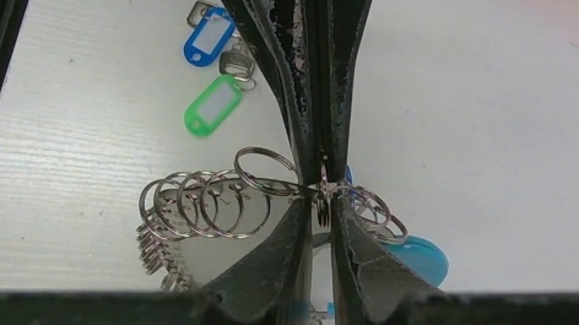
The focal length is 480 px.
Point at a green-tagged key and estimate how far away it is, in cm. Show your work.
Location: (217, 102)
Opposite edges: (189, 130), (237, 82)
Span in pixels = sqrt((237 - 189)^2 + (130 - 82)^2) = 68 px
Real span: about 4.6 cm
Distance from the camera = focal length * real span / span in pixels = 480 * 4.6 / 68 = 32.5 cm
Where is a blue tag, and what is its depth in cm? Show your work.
Location: (206, 43)
Opposite edges: (195, 28), (224, 47)
Span in pixels = sqrt((224 - 195)^2 + (47 - 28)^2) = 35 px
Real span: about 2.3 cm
Distance from the camera = focal length * real span / span in pixels = 480 * 2.3 / 35 = 31.5 cm
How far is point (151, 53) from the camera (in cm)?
31.8
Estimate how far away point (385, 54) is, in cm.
37.6
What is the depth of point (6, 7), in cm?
29.8
